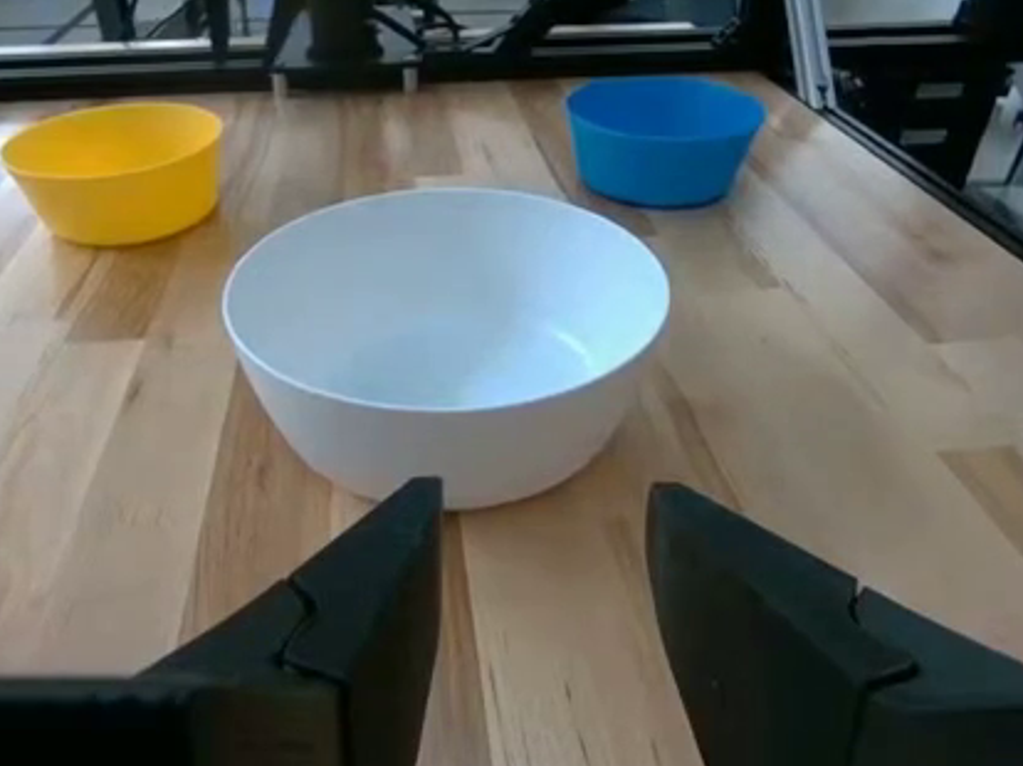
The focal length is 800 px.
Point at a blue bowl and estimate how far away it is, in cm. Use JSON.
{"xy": [656, 109], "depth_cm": 53.2}
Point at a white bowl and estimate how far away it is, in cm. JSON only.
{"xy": [448, 310], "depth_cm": 36.6}
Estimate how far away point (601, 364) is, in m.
0.33
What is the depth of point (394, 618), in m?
0.07
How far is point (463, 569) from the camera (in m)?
0.26
